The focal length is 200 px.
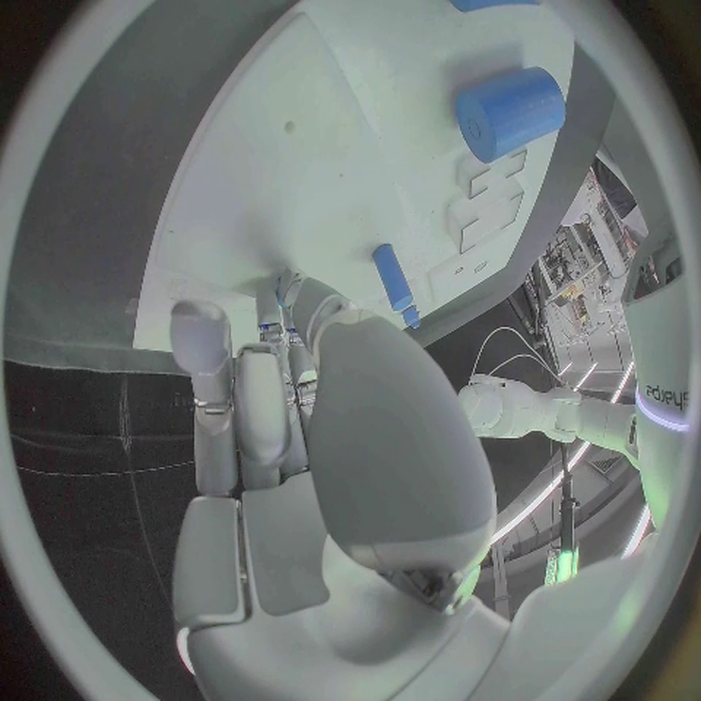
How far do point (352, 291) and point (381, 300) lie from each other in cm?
5.9

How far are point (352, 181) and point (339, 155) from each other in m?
0.02

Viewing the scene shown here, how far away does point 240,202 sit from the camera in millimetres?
79

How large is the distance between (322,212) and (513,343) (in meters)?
0.86

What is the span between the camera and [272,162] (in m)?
0.07

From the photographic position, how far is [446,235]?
0.16 m

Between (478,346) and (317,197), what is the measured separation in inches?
31.82

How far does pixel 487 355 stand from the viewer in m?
0.66

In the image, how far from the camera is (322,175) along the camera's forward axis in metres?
0.09

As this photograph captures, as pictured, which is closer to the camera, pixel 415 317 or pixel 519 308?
pixel 415 317

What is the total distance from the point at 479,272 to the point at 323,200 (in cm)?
28.6

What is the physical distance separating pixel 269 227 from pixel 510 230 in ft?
0.92

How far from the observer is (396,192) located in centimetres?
10.9

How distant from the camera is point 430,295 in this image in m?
0.28

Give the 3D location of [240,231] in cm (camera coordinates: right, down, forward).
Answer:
(-5.6, -5.2, 9.2)

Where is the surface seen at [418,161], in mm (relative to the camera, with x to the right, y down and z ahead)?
(45, -90, 93)

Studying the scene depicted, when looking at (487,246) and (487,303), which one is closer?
(487,246)

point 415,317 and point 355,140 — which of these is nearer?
point 355,140

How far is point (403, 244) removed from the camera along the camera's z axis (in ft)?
0.51

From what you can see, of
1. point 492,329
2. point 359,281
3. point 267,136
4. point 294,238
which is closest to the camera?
point 267,136

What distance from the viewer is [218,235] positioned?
88mm

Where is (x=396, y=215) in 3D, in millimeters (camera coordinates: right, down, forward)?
(38, -78, 127)

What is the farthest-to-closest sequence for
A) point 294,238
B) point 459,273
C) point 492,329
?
1. point 492,329
2. point 459,273
3. point 294,238
